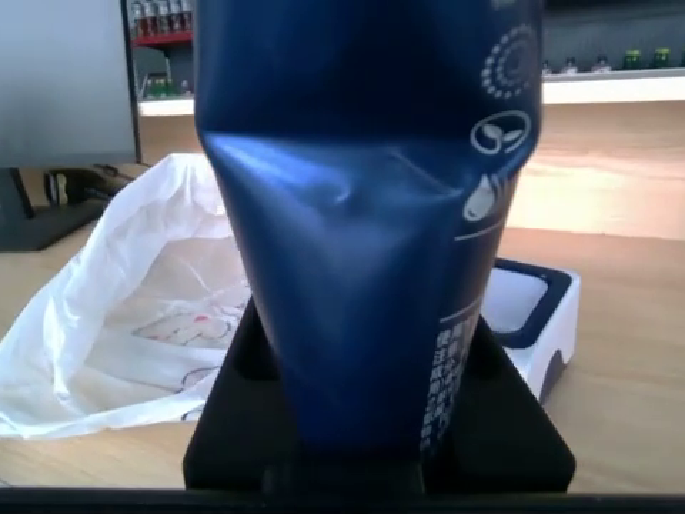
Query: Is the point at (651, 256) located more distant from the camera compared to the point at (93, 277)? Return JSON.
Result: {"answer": true}
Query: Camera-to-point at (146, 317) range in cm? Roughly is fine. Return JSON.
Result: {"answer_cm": 41}
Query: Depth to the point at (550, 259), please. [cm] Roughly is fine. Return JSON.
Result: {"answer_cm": 49}
